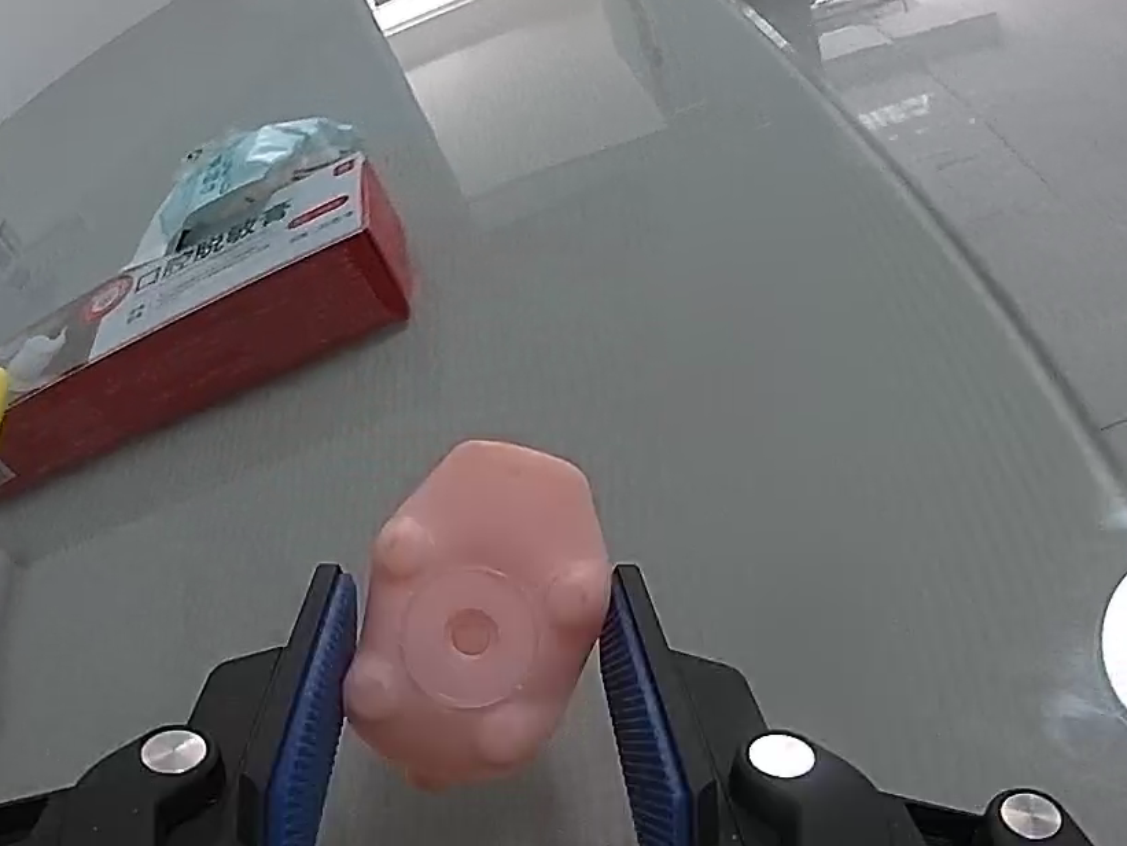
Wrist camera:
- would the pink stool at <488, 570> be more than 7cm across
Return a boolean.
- False
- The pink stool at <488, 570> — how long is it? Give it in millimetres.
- My estimate is 47mm.
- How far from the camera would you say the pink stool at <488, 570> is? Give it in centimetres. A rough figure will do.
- Maybe 11cm.
